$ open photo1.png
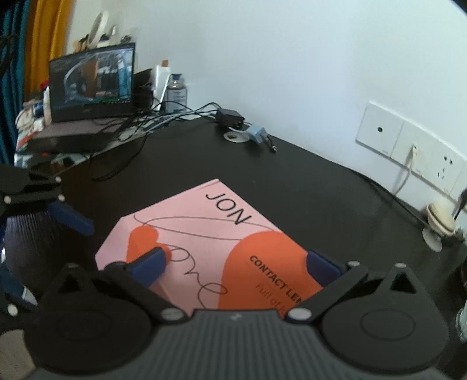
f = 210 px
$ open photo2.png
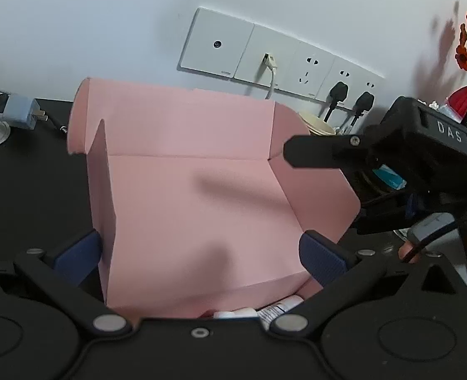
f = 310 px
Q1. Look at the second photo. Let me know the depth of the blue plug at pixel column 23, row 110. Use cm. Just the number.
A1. 26.2

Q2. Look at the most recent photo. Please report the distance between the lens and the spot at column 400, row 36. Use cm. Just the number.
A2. 50.2

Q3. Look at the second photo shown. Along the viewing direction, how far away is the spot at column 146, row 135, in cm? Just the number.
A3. 22.5

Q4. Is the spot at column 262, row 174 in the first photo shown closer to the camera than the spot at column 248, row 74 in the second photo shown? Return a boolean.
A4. True

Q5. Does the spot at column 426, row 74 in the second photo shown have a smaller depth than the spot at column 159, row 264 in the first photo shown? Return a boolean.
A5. False

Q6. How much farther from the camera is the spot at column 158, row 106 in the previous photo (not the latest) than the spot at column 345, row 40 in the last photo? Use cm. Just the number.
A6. 20.4

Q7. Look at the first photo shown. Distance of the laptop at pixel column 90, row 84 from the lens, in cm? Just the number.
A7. 50.5

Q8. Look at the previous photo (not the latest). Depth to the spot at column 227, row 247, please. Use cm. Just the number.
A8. 16.7

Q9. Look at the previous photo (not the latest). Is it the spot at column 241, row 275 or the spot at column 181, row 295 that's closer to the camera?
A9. spot at column 181, row 295

